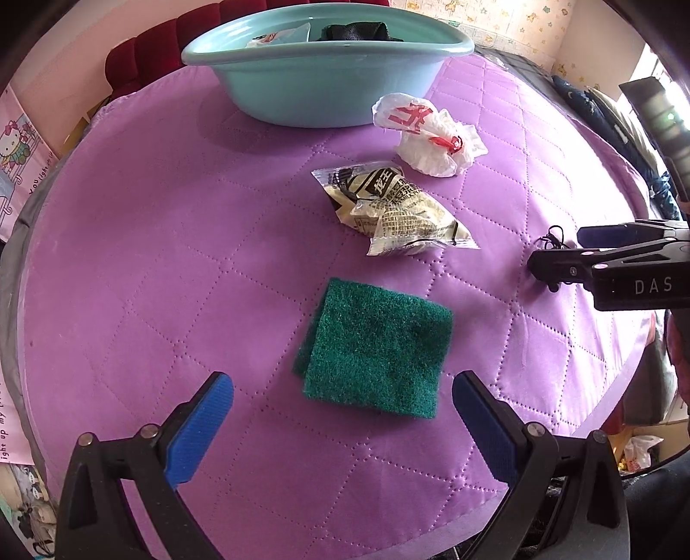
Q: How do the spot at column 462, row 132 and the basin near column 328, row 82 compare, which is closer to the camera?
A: basin near column 328, row 82
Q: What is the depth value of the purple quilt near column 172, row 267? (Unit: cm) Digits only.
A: 15.5
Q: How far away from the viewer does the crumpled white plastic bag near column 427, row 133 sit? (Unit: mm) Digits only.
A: 144
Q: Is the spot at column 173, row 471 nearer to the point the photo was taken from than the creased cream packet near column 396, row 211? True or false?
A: true
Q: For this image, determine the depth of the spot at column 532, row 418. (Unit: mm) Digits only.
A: 124
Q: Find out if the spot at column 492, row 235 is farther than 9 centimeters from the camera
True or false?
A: true
